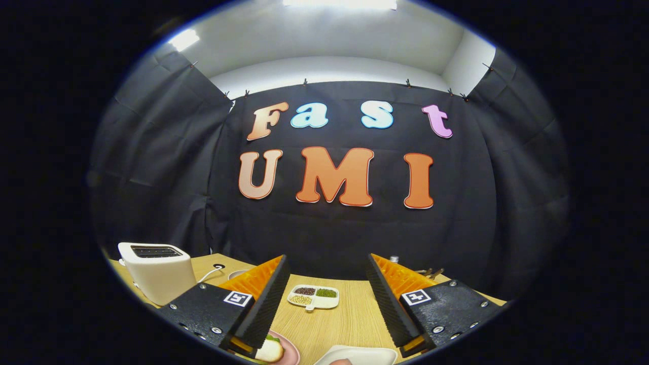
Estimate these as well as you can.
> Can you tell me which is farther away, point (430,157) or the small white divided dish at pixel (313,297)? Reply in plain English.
Of the pair point (430,157) and the small white divided dish at pixel (313,297), the one farther out is point (430,157).
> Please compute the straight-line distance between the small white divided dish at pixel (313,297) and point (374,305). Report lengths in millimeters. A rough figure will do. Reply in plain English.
A straight line from the small white divided dish at pixel (313,297) to point (374,305) would be 186 millimeters long.
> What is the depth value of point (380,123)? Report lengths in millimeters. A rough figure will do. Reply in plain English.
The camera is separated from point (380,123) by 864 millimeters.
